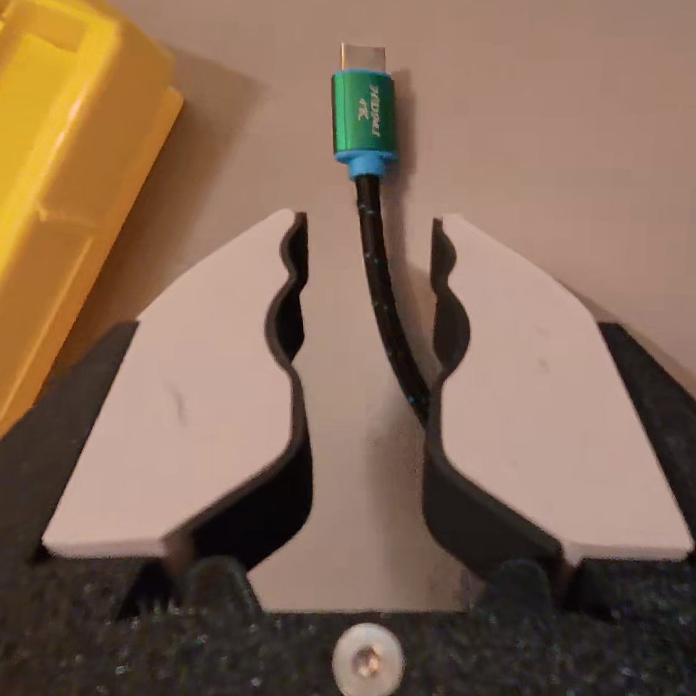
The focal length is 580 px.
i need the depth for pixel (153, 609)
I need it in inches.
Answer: roughly 2.7 in
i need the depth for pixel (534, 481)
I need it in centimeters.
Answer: roughly 7.1 cm
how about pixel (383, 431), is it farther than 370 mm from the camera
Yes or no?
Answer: no
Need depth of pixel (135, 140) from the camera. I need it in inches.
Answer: roughly 7.4 in
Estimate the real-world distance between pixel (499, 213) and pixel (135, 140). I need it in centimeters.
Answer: roughly 12.2 cm
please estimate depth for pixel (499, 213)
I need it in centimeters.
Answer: roughly 16.2 cm
